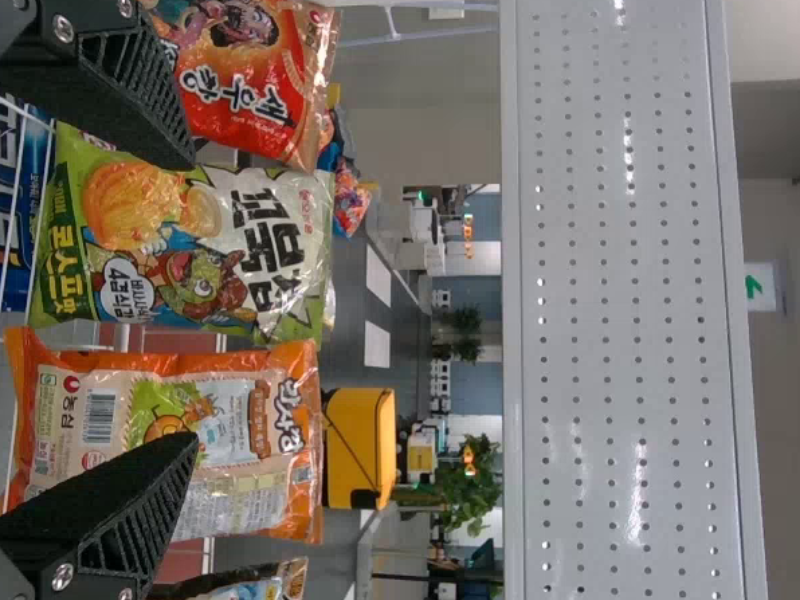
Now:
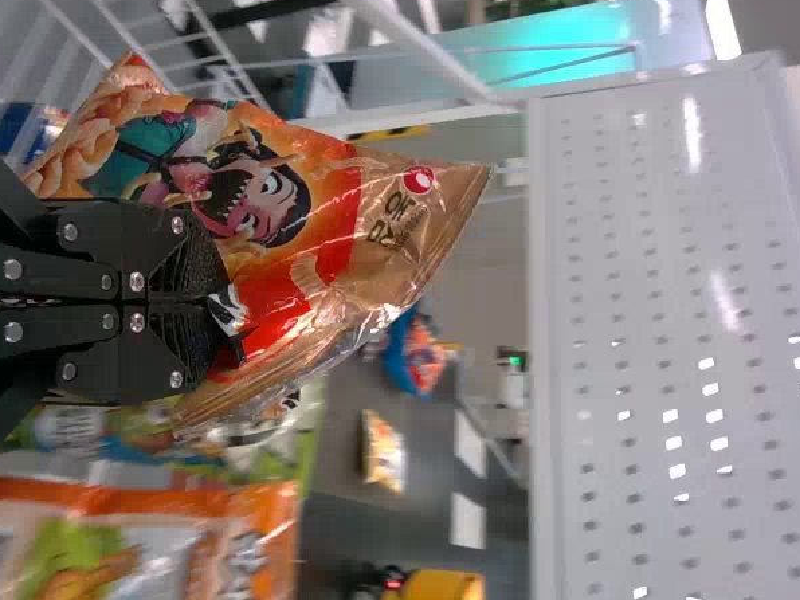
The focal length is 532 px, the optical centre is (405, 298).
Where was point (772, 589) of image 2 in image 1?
[655, 388]
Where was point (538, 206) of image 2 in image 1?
[510, 100]
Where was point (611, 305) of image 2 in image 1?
[566, 193]
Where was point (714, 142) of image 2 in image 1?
[657, 50]
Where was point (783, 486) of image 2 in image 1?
[671, 325]
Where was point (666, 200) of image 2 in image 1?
[614, 102]
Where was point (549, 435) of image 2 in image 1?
[516, 295]
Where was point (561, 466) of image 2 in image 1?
[525, 317]
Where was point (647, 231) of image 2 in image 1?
[598, 130]
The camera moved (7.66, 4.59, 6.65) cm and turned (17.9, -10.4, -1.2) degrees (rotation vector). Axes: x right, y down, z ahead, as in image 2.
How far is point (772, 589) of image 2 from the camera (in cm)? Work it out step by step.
In image 1: (655, 388)
Lens distortion: small
Corrected for the turn = (655, 388) rotated by (-17.9, 10.4, 1.2) degrees = (823, 608)
Parallax in x = 823 - 772 = 51 px
Pixels from centre = 823 - 405 = 418 px
Depth = (focal length × move right - pixels from centre × move ahead) / parallax = (532 × 7.66 - 418 × 6.65) / 51 = (4075.12 - 2779.7) / 51 = 1295.42 / 51 = 25.4 cm
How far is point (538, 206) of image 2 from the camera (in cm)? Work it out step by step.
In image 1: (510, 100)
Lens distortion: small
Corrected for the turn = (510, 100) rotated by (-17.9, 10.4, 1.2) degrees = (608, 273)
Parallax in x = 608 - 538 = 70 px
Pixels from centre = 608 - 405 = 203 px
Depth = (focal length × move right - pixels from centre × move ahead) / parallax = (532 × 7.66 - 203 × 6.65) / 70 = (4075.12 - 1349.95) / 70 = 2725.17 / 70 = 38.9 cm
